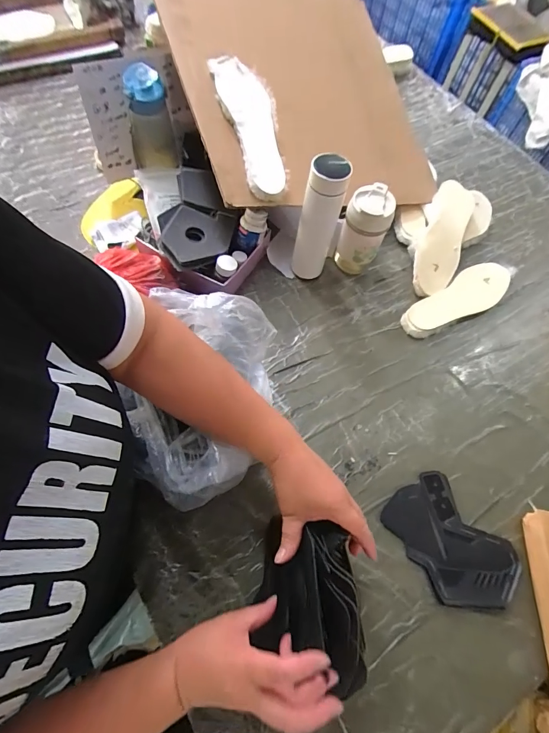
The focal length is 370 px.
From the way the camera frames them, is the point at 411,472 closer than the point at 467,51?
Yes

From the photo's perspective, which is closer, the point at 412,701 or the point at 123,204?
the point at 412,701

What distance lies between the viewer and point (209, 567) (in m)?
0.506

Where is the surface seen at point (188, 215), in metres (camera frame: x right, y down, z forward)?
(-0.155, -0.272, 0.663)

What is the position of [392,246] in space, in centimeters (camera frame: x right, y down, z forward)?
(25.7, -26.1, 80.1)

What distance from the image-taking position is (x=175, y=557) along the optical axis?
508mm

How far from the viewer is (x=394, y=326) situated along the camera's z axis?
0.714 m

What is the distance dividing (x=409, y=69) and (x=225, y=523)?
128.8 cm

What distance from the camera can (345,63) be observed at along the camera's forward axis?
0.853m

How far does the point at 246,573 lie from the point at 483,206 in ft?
2.821

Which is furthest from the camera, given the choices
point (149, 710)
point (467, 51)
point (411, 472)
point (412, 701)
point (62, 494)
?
point (467, 51)

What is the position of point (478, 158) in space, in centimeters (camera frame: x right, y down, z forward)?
(51.8, -52.7, 93.2)

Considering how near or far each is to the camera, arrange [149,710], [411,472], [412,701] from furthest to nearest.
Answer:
[411,472] > [412,701] > [149,710]

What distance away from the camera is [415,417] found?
0.634 metres

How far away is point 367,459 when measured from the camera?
59.6 cm

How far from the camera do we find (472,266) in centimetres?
76.9

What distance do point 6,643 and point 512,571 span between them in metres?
0.597

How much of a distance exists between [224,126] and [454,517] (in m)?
0.731

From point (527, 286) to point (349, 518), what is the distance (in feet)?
2.254

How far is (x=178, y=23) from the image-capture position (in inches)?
24.21

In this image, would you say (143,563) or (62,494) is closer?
(62,494)

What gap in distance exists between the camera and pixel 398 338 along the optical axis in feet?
2.315

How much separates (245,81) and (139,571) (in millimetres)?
776
